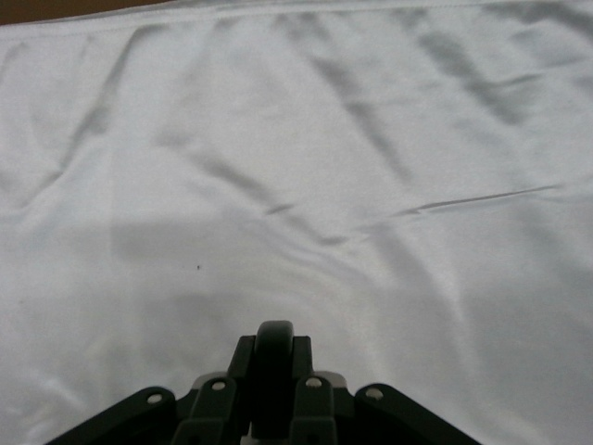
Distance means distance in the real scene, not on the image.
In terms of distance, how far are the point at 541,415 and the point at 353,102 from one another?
270 mm

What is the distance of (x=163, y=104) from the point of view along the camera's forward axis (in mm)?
278

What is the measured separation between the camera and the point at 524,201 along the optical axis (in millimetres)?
256

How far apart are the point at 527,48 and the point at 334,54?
135 mm

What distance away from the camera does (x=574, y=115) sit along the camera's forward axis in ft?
0.82

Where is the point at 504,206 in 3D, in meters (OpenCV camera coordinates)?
(0.149, -0.013, 0.258)

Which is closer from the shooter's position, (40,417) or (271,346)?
(271,346)

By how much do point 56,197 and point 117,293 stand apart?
0.304 ft

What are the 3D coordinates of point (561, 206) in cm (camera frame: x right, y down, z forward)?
(18.8, -1.3, 25.4)

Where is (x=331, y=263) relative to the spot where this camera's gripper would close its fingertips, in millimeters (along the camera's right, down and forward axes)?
(35, -30, 108)

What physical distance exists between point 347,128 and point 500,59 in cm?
11.7

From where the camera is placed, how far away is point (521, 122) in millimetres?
253

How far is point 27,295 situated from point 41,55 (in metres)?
0.20

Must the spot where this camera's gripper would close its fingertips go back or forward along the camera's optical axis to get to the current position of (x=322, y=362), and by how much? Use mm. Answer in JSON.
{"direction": "forward", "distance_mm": 113}

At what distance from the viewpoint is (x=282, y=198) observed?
0.895 ft

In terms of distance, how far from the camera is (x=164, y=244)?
0.933 ft

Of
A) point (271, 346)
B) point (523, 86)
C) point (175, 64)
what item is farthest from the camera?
point (175, 64)

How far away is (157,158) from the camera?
28.1 cm

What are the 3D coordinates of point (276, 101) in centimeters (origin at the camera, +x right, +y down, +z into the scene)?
(-1.7, -9.2, 26.9)

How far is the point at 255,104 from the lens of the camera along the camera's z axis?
27.1 centimetres

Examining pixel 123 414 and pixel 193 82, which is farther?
pixel 193 82

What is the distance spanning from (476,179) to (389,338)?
0.13m

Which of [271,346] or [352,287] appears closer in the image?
[271,346]

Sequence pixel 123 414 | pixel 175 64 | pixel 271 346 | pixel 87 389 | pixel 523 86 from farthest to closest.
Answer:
pixel 87 389, pixel 175 64, pixel 523 86, pixel 271 346, pixel 123 414

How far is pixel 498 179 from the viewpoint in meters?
0.26

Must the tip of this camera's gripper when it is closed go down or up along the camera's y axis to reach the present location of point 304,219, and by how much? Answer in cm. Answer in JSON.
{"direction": "up", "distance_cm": 6.3}

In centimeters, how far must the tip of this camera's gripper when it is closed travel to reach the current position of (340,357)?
12.7
